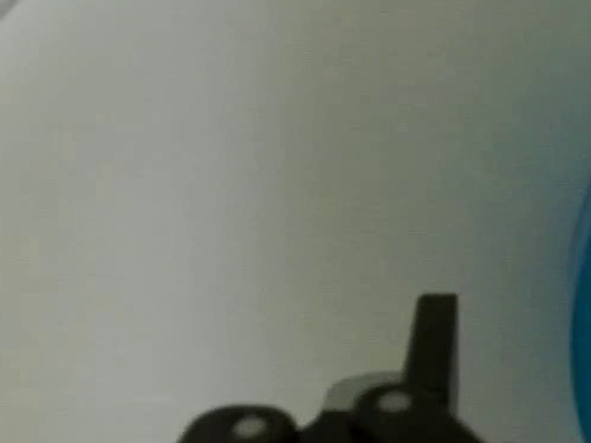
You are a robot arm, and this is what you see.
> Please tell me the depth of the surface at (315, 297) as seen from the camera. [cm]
The surface at (315, 297) is at a depth of 18.8 centimetres.
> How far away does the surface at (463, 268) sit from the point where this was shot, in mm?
Seen from the camera, the surface at (463, 268) lies at a depth of 185 millimetres.
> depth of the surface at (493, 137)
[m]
The distance between the lens and the surface at (493, 137) is 0.178 metres.
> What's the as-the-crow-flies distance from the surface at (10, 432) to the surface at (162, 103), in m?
The distance from the surface at (10, 432) to the surface at (162, 103) is 0.078 metres.
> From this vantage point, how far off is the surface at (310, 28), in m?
The estimated depth of the surface at (310, 28) from the camera is 0.176 metres.
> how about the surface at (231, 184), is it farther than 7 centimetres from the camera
Yes
